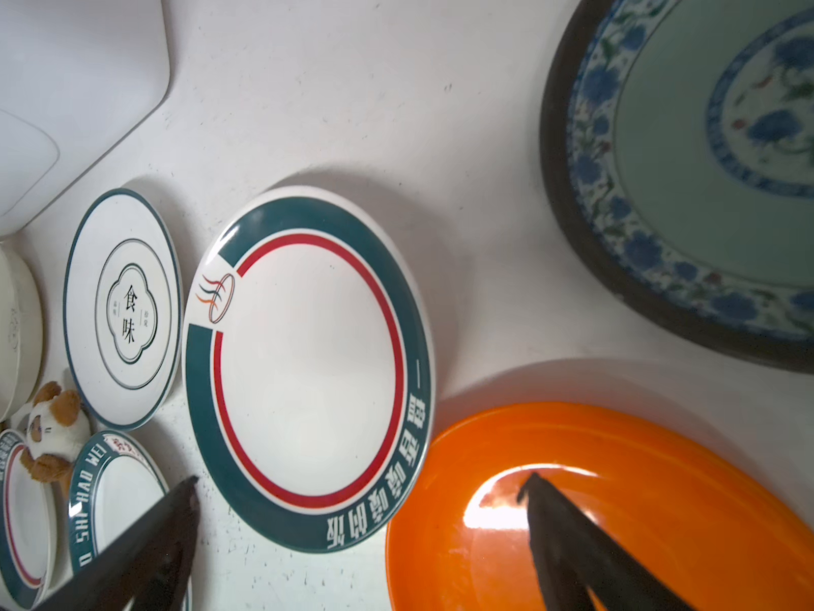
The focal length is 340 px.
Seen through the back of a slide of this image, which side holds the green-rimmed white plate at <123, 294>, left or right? right
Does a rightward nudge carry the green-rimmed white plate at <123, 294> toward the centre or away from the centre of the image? toward the centre
